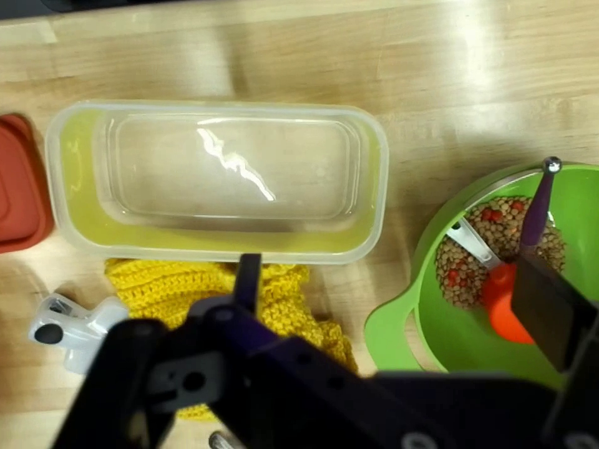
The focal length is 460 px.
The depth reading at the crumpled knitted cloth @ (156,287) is 399 mm.
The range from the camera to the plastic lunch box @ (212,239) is 382 mm.
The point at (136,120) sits 379 mm from the camera.
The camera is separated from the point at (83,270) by 422 mm.
